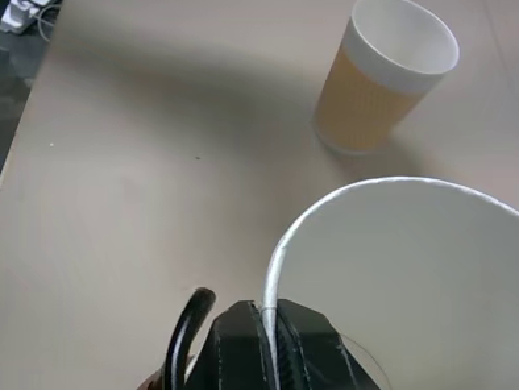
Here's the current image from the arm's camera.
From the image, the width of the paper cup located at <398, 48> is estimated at 6.1 centimeters.
